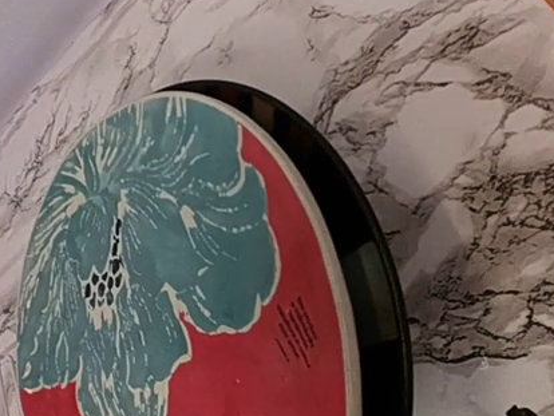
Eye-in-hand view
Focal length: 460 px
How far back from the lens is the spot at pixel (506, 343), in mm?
Roughly 148 millimetres
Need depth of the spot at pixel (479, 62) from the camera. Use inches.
Roughly 6.8 inches
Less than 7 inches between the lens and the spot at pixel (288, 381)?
Yep
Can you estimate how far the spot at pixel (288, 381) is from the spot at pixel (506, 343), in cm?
Roughly 8.2 centimetres
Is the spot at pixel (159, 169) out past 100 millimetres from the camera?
Yep
